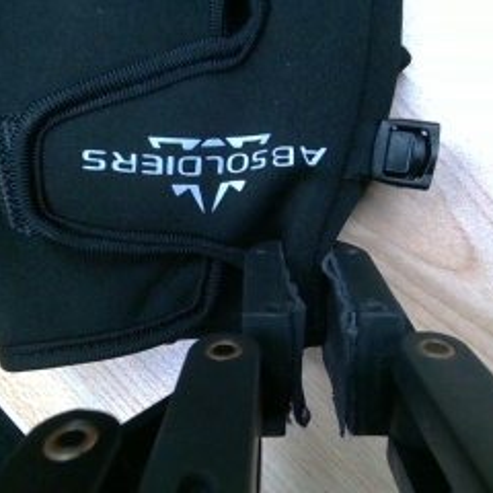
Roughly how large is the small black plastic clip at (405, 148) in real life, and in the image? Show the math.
Physical span ≈ 1.2 cm
Opposite edges: (402, 186), (409, 119)
Span in the image = √((409 - 402)² + (186 - 119)²) = 67 px
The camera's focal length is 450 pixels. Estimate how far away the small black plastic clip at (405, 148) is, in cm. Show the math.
Depth = focal length × physical span / span in the image = 450 × 1.2 / 67 = 8.1 cm
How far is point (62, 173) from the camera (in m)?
0.074
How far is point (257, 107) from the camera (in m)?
0.075
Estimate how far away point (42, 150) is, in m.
0.074
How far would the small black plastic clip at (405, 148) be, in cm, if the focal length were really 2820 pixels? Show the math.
Depth = focal length × physical span / span in the image = 2820 × 1.2 / 67 = 50.5 cm
